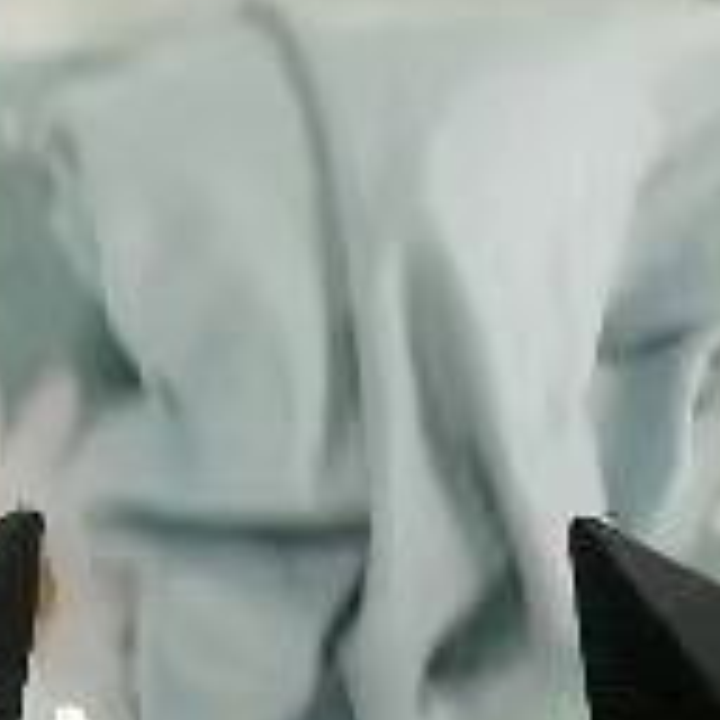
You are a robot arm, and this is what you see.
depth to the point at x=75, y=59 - 290 millimetres.
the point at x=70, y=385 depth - 305 millimetres.
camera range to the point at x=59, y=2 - 285 millimetres.
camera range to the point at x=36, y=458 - 303 millimetres.
